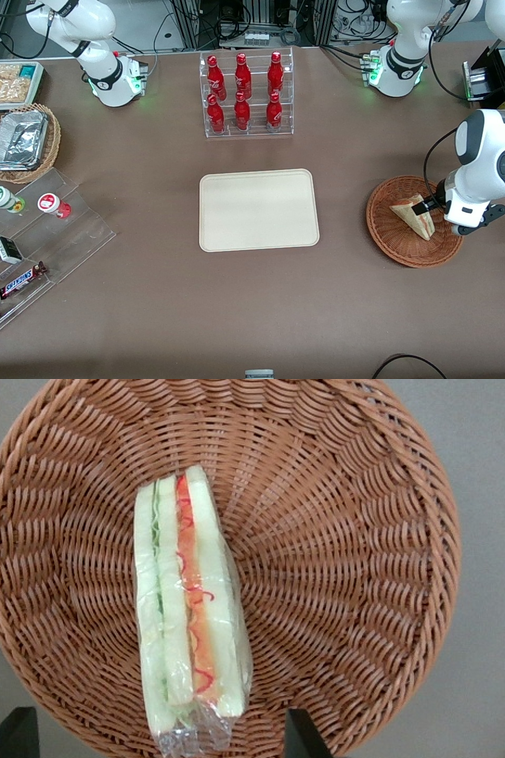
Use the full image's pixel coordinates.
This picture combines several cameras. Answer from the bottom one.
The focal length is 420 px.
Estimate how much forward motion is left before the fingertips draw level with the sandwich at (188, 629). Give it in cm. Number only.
5.2
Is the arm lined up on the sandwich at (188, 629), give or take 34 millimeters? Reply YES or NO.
YES.
